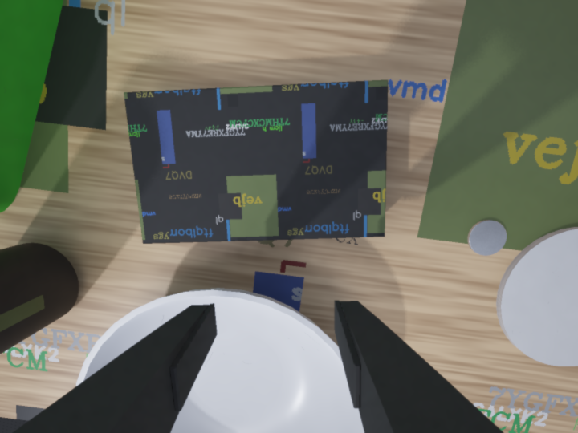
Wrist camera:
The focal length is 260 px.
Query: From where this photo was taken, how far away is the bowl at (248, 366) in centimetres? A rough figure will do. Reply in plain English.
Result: Close to 18 centimeters.
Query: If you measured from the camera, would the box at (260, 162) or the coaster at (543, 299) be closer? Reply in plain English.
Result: The box is the nearer one.
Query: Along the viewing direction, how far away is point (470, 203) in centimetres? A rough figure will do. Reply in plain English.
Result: Its depth is about 16 centimeters.
